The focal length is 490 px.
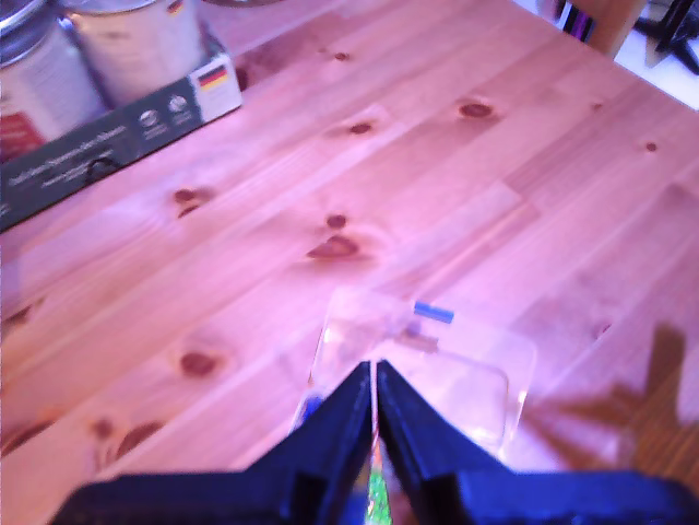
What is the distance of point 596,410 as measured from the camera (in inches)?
12.36

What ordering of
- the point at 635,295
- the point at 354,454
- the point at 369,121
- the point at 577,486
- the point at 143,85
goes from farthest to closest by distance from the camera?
1. the point at 369,121
2. the point at 143,85
3. the point at 635,295
4. the point at 354,454
5. the point at 577,486

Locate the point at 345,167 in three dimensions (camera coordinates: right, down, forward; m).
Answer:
(-0.010, -0.086, 0.422)

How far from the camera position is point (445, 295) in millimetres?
358

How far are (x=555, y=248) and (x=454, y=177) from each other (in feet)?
0.327

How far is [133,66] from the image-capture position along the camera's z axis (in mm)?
379

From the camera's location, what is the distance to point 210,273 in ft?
1.209

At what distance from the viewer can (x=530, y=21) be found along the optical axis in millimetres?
525

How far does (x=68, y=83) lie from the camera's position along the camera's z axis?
0.358 m

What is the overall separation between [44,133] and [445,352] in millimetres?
326

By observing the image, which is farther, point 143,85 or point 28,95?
point 143,85

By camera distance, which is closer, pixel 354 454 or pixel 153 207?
pixel 354 454

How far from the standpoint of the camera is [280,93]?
47.0cm

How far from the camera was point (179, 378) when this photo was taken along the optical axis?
1.073 feet

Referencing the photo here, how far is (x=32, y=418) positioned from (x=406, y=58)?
436 mm

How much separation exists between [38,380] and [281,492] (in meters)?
0.342

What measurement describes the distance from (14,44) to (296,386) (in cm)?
28.2

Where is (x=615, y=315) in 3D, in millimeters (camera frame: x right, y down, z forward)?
(181, 33, 349)

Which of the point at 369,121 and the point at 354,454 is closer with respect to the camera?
the point at 354,454

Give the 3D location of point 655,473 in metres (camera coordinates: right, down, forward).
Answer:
(0.178, 0.121, 0.294)

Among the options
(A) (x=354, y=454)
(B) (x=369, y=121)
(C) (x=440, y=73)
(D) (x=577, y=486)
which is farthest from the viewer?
(C) (x=440, y=73)

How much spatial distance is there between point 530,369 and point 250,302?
19.8 centimetres

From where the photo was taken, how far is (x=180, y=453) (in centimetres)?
30.3
